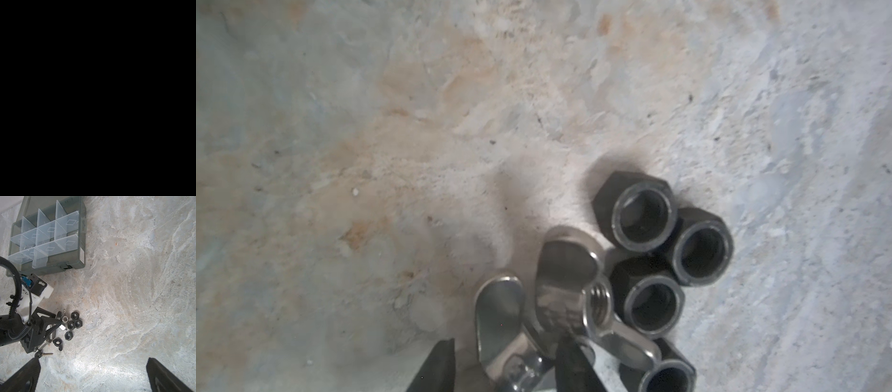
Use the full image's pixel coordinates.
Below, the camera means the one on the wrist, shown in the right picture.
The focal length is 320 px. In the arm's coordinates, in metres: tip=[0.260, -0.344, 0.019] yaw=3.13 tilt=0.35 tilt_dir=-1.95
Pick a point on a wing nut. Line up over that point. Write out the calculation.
Wing nut: at (507, 364)
Where the gripper would land: (499, 347)
Error right in the image ≈ 0.002 m
Error up in the image ≈ -0.004 m
Image right, in the arm's axes = (cos(yaw), sin(yaw)) = (cos(3.13), sin(3.13)) = (-1.000, 0.012)
Image up, in the arm's axes = (-sin(yaw), cos(yaw)) = (-0.012, -1.000)
Move = error right × image right + error up × image up = 0.002 × (-1.000, 0.012) + (-0.004) × (-0.012, -1.000) = (-0.002, 0.004) m
Target = tip + move = (0.260, -0.344) + (-0.002, 0.004) = (0.258, -0.340) m
Length of the move = √((-0.002)² + 0.004²) = 0.004 m
Lined up to begin with (within 0.02 m)? 0.004 < 0.02, so yes
